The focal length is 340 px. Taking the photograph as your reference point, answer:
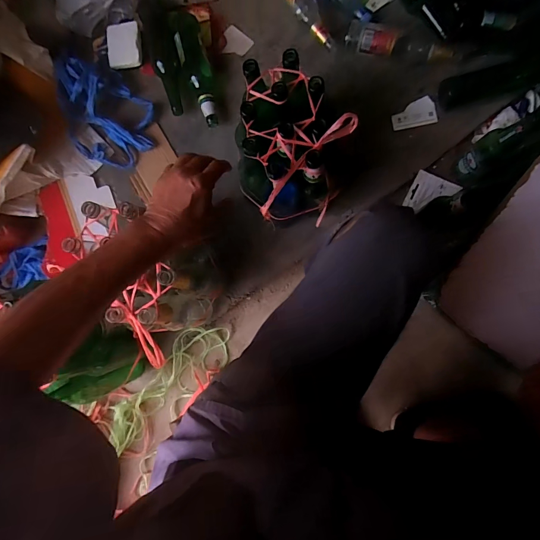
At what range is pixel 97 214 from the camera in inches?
22.78

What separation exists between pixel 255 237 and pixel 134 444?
0.558 m

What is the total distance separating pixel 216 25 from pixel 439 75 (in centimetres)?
53.7

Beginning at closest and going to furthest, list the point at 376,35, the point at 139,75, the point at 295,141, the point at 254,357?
1. the point at 254,357
2. the point at 295,141
3. the point at 376,35
4. the point at 139,75

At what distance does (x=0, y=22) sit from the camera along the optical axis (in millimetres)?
739

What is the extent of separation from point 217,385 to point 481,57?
844mm

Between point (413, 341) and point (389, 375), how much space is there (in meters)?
0.097

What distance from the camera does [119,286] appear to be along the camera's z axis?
387mm

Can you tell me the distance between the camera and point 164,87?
0.799m

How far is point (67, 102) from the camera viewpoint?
2.623ft

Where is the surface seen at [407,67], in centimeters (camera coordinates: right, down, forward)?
(31.3, -46.0, 77.7)

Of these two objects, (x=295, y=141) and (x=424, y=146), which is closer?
(x=295, y=141)

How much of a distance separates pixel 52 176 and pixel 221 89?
44.9 centimetres

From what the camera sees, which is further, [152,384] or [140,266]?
[152,384]

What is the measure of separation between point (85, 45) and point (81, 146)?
246 millimetres

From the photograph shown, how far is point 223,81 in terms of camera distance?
0.815 metres

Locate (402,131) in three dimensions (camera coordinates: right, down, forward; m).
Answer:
(0.303, -0.315, 0.781)

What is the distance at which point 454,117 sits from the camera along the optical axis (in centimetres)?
75.8

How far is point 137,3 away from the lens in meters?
0.783

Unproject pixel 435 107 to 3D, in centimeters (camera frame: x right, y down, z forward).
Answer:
(37.1, -36.4, 77.0)

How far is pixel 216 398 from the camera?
0.409 meters

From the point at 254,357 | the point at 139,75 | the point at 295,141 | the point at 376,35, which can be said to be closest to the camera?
the point at 254,357

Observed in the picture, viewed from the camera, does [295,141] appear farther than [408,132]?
No
